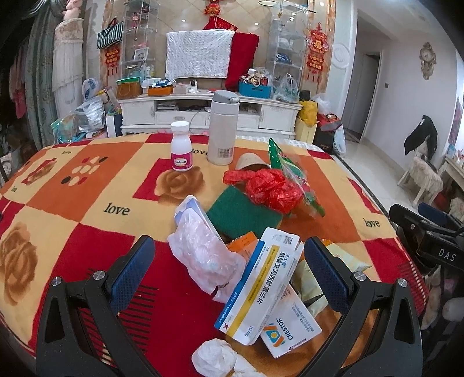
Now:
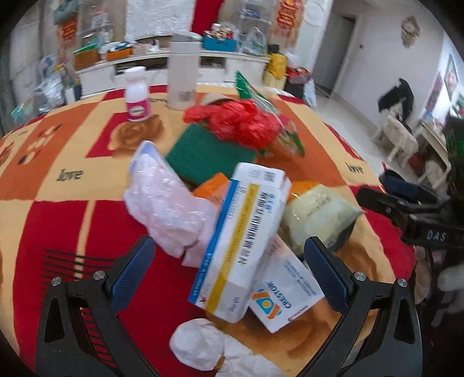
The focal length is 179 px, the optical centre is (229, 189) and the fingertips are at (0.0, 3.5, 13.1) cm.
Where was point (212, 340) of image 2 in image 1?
[227, 356]
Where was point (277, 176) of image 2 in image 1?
[294, 240]
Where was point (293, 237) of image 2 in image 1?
[304, 287]
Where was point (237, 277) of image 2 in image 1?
[254, 312]
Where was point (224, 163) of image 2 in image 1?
[255, 223]
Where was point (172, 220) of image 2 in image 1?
[210, 266]
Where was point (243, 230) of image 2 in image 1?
[263, 278]
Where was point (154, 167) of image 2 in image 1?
[198, 221]
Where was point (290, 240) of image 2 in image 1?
[301, 289]
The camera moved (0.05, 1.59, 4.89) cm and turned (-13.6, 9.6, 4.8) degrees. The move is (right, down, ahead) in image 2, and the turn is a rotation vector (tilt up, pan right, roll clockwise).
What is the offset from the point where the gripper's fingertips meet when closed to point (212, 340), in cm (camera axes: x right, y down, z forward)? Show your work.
Match in image 1: (227, 356)
Lens distortion: too large to triangulate
Estimated depth ≈ 9.5 cm
Right of the camera ≈ -1.3 cm
Down from the camera ≈ 10.9 cm
Offset = (right, down, depth) - fingertips = (-1.3, 10.9, 9.5) - (0.0, 3.5, 13.1) = (-1.3, 7.4, -3.6) cm
If I closed now, would that point be between the fingertips? no
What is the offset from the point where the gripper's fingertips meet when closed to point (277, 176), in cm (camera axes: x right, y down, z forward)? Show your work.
Match in image 1: (294, 240)
Lens distortion: too large to triangulate
Estimated depth ≈ 14.0 cm
Right of the camera = (x - centre x) · depth / focal length = (277 - 229) · 14.0 / 179 = 3.8 cm
Down from the camera = (y - centre y) · depth / focal length = (176 - 189) · 14.0 / 179 = -1.0 cm
Offset = (right, down, depth) - fingertips = (3.8, -1.0, 14.0) - (0.0, 3.5, 13.1) = (3.8, -4.5, 0.9) cm
If I closed now, would that point be between the fingertips? no
